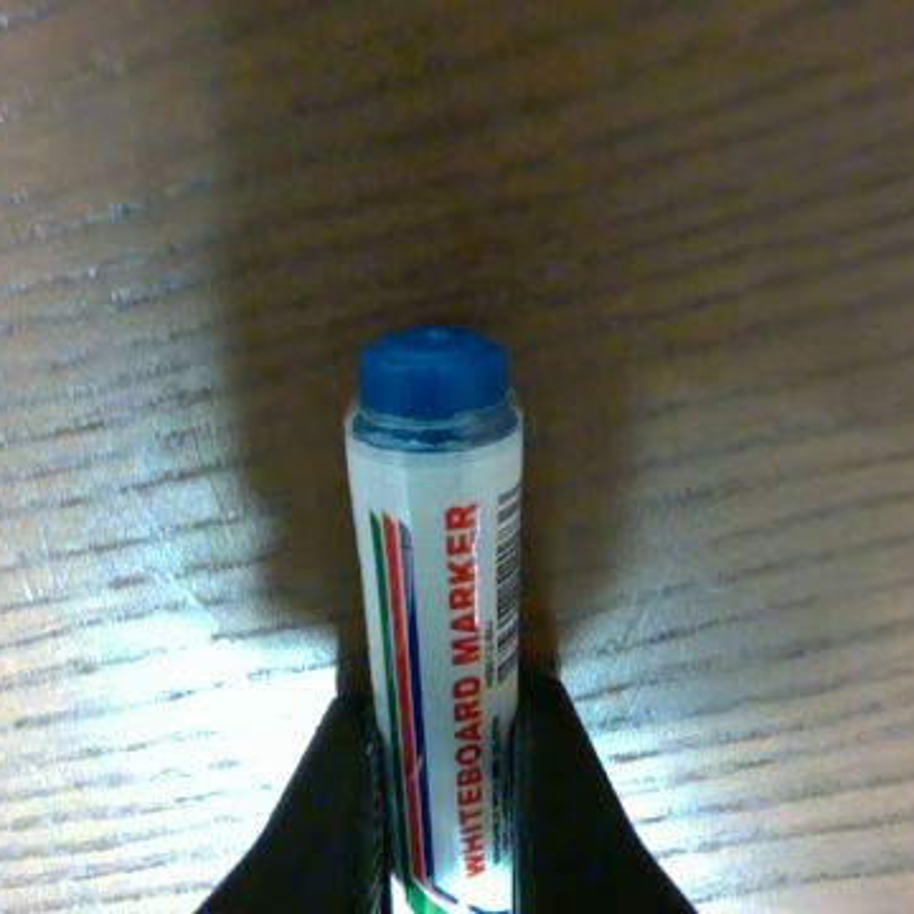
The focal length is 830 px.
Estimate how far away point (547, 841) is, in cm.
6.0
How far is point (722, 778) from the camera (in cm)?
10.0
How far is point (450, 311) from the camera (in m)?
0.08
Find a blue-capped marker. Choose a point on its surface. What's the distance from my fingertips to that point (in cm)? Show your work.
Where the fingertips would meet: pixel (445, 756), depth ≈ 9.5 cm
Blue-capped marker: pixel (435, 417), depth ≈ 6.8 cm
Ahead = object depth - fingertip depth = 6.8 - 9.5 = -2.7 cm
Right of the fingertips ≈ -0.1 cm
Down from the fingertips ≈ -3.8 cm
Straight-line distance = √(ahead² + right² + down²) = √((-2.7)² + (-0.1)² + (-3.8)²) = 4.7 cm
